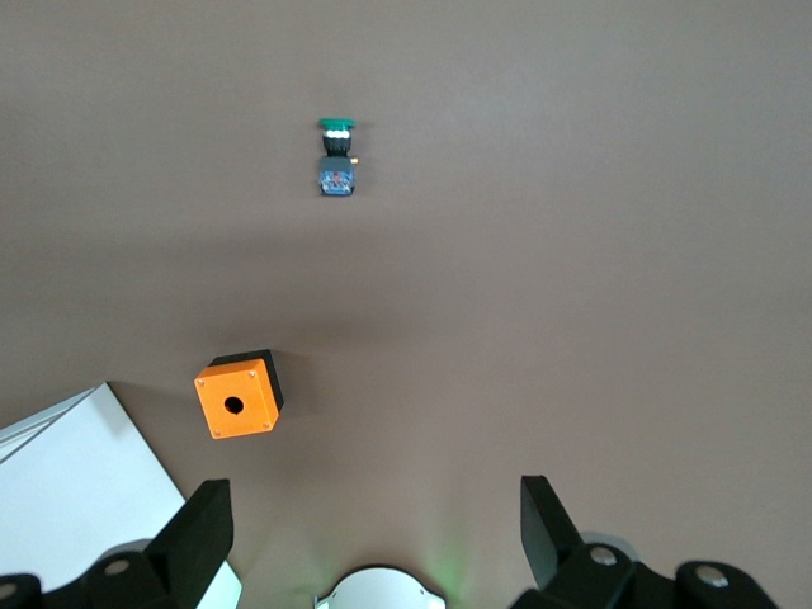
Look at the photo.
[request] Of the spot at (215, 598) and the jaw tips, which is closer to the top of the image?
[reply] the jaw tips
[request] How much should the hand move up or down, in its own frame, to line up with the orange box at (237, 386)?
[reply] 7.3 cm down
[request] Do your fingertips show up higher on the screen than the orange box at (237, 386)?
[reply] no
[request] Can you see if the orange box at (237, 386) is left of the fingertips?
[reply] yes
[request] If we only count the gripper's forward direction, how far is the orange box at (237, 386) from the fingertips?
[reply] 37.7 cm
